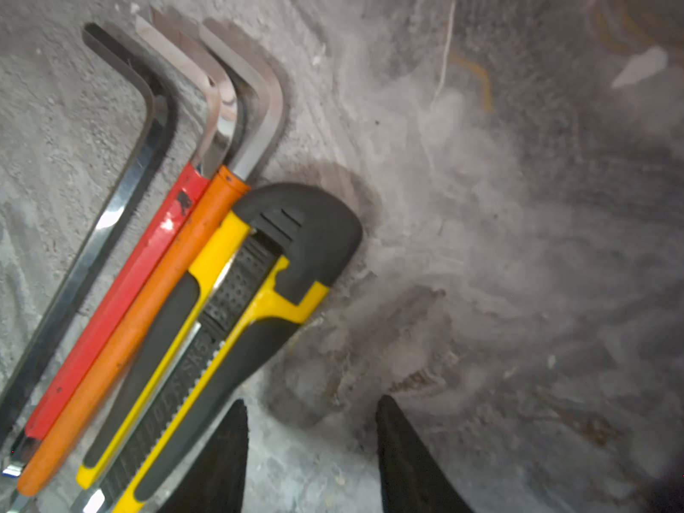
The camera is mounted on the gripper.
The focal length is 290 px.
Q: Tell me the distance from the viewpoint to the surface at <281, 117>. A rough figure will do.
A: 9cm from the camera.
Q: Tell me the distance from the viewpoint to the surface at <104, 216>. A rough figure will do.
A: 9cm from the camera.
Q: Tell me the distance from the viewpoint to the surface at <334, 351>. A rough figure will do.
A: 10cm from the camera.
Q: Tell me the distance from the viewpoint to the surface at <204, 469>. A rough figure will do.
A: 6cm from the camera.
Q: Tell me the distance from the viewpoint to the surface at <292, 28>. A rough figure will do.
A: 9cm from the camera.
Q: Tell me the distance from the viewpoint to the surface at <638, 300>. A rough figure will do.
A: 9cm from the camera.
